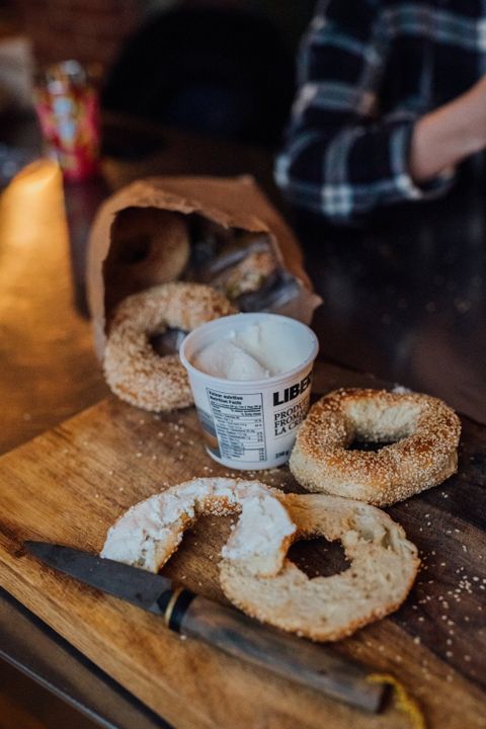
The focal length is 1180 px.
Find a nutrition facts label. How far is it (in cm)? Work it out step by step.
Pixel: (239, 424)
Endpoints: (226, 393), (254, 461)
Span in pixels = √((254 − 226)² + (461 − 393)²) = 74 px
Real span ≈ 4.9 cm
Distance from the camera = focal length × real span / span in pixels = 1180 × 4.9 / 74 = 78.1 cm
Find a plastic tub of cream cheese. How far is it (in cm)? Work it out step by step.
Pixel: (250, 386)
Endpoints: (248, 469), (252, 315)
Span in pixels = √((252 − 248)² + (469 − 315)²) = 154 px
Real span ≈ 10.4 cm
Distance from the camera = focal length × real span / span in pixels = 1180 × 10.4 / 154 = 79.7 cm
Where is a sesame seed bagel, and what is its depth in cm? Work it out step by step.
Pixel: (335, 591)
Endpoints: (238, 605), (410, 543)
Span in pixels = √((410 − 238)² + (605 − 543)²) = 183 px
Real span ≈ 10.7 cm
Distance from the camera = focal length × real span / span in pixels = 1180 × 10.7 / 183 = 69.0 cm
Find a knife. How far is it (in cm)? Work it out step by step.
Pixel: (218, 627)
Endpoints: (26, 542), (382, 700)
Span in pixels = √((382 − 26)² + (700 − 542)²) = 389 px
Real span ≈ 21.7 cm
Distance from the camera = focal length × real span / span in pixels = 1180 × 21.7 / 389 = 65.8 cm
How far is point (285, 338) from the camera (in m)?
0.82
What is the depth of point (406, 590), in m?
0.69
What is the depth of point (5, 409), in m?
0.90
